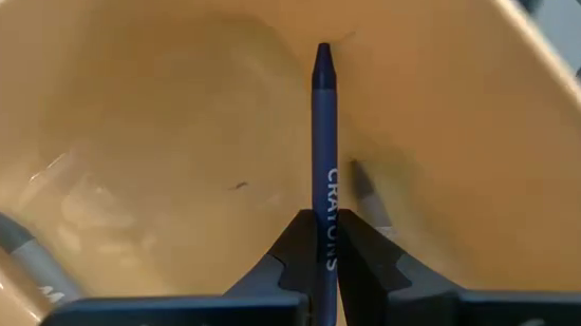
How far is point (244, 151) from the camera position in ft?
0.441

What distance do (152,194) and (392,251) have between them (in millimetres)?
90

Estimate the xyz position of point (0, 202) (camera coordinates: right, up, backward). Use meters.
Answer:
(-0.098, -0.013, -0.116)

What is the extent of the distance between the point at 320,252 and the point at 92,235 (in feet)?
0.272

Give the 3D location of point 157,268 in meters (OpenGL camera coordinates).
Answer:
(-0.048, -0.039, -0.125)

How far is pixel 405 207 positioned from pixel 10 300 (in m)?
0.145

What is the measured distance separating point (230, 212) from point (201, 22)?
0.071 m

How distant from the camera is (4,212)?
11.6 cm

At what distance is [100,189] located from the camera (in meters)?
0.123

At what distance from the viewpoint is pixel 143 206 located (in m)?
0.125

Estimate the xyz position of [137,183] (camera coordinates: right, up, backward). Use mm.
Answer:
(-56, -7, -126)

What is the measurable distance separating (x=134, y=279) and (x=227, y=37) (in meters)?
0.096

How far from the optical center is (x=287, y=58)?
13.2 cm

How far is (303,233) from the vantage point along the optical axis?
0.086 m

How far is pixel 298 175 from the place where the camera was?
5.44 inches

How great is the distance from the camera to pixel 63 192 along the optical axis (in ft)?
0.395

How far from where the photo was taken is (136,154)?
0.126 meters

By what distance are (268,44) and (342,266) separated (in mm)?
89
